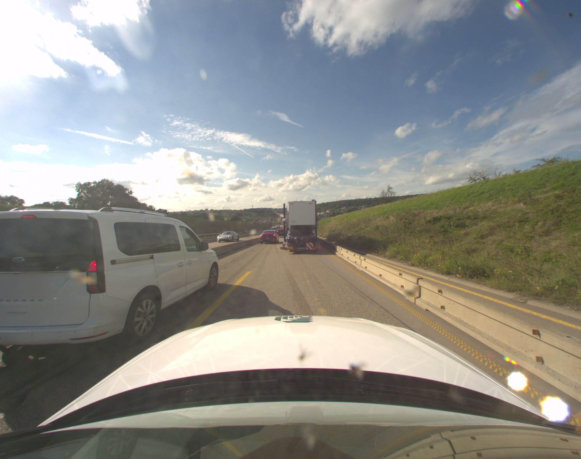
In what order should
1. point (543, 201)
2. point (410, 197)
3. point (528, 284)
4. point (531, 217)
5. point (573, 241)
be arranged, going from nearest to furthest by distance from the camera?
point (528, 284), point (573, 241), point (531, 217), point (543, 201), point (410, 197)

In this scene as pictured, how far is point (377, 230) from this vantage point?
20351 millimetres

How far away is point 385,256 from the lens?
11.0m

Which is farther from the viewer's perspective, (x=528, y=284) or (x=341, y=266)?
(x=341, y=266)

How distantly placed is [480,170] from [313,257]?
2148 inches

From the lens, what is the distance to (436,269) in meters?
7.35

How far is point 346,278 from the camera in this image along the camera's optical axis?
7.04 m

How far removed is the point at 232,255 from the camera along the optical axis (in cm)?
1403

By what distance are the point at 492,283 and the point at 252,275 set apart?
20.8 feet

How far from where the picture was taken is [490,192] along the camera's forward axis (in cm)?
1897

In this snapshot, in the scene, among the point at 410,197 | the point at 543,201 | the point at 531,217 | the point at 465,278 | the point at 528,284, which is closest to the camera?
the point at 528,284

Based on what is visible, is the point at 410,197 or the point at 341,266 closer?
the point at 341,266

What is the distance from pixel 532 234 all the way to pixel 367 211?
44906 mm

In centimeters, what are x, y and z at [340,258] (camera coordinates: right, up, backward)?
(246, -144, -1149)

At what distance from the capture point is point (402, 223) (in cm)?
2202

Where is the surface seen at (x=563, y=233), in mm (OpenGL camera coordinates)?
(9982, -141, -8433)

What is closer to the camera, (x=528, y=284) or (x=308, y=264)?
(x=528, y=284)

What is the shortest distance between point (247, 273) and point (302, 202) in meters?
7.67

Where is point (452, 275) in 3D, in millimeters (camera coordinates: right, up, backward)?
(4712, -1332, -6725)

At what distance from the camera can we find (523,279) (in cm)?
531

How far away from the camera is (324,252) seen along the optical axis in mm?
14375

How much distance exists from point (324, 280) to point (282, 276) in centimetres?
143

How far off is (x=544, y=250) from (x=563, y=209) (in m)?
2.82
